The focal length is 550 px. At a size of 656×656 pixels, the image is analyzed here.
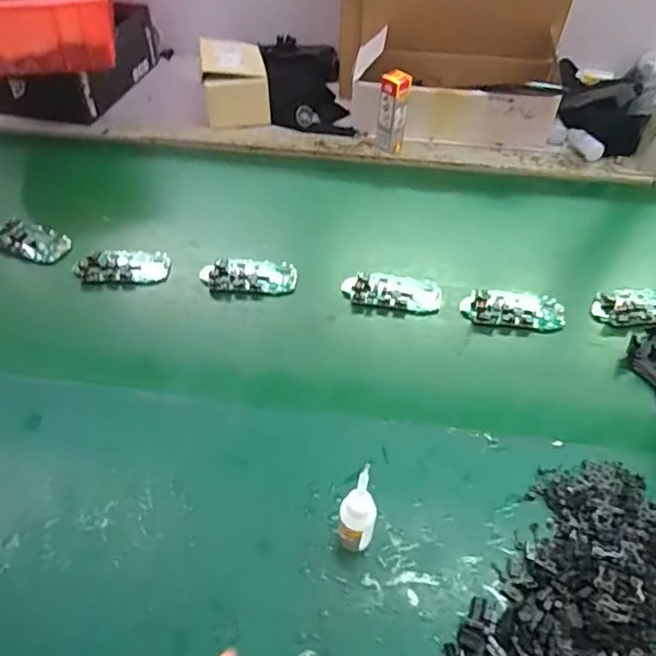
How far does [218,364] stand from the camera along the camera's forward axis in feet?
1.636

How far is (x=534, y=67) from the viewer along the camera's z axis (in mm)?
762

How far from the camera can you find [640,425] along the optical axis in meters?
0.468

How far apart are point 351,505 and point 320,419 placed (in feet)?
0.384

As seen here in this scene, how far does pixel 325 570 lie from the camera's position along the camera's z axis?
38.8cm

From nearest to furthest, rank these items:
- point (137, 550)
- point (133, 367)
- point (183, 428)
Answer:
point (137, 550) < point (183, 428) < point (133, 367)

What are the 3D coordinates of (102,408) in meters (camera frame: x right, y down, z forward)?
(-0.186, 0.066, 0.457)

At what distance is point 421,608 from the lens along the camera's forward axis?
0.369 meters

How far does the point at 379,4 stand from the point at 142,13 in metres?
0.398

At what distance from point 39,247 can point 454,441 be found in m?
0.490

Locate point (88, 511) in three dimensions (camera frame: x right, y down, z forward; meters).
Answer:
(-0.178, 0.137, 0.412)

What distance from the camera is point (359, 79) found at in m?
0.740

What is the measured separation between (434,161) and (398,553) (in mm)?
517

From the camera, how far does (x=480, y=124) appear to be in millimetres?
738

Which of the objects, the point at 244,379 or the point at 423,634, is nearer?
the point at 423,634

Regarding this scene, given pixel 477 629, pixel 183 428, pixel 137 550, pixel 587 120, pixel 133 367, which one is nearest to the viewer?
pixel 477 629

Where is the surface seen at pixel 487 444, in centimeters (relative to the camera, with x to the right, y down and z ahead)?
(12.9, 9.5, 45.0)

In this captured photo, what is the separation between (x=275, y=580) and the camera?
0.386m

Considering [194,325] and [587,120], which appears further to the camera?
[587,120]

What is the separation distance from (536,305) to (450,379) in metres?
0.140

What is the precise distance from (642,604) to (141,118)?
0.852 meters

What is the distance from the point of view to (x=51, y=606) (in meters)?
0.369

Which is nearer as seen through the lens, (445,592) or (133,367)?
(445,592)
